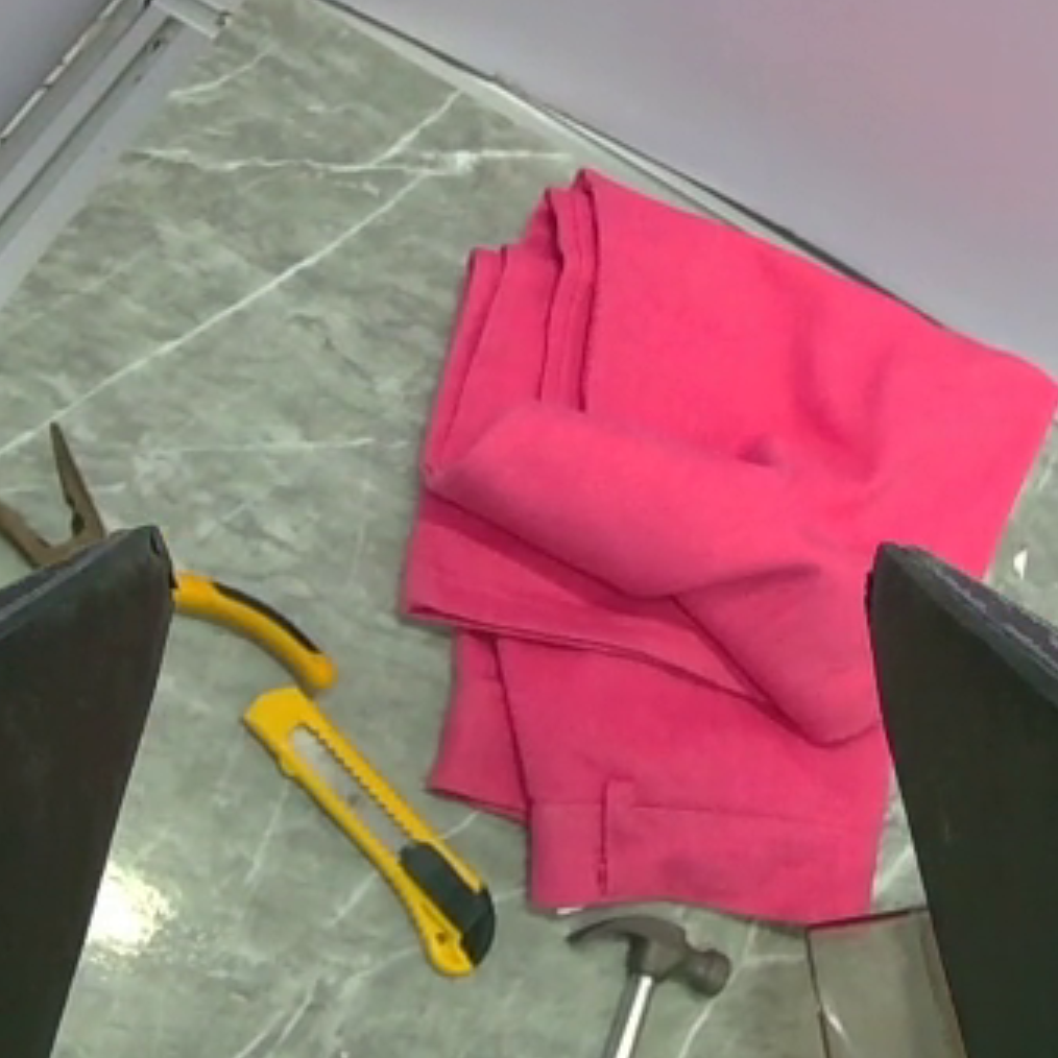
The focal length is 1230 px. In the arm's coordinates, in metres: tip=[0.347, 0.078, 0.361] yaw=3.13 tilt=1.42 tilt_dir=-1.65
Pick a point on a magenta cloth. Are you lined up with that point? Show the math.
Magenta cloth: pixel (649, 646)
Where the gripper would land, going straight down: (142, 925)
Gap right in the image ≈ 0.183 m
Gap up in the image ≈ 0.118 m
Image right, in the arm's axes = (cos(yaw), sin(yaw)) = (cos(3.13), sin(3.13)) = (-1.000, 0.012)
Image up, in the arm's axes = (-sin(yaw), cos(yaw)) = (-0.012, -1.000)
Move = gap right × image right + gap up × image up = 0.183 × (-1.000, 0.012) + 0.118 × (-0.012, -1.000) = (-0.184, -0.116) m
Target = tip + move = (0.347, 0.078) + (-0.184, -0.116) = (0.163, -0.038) m
Distance to move = √((-0.184)² + (-0.116)²) = 0.218 m
Lined up (within 0.02 m)? 0.218 ≥ 0.02, so no
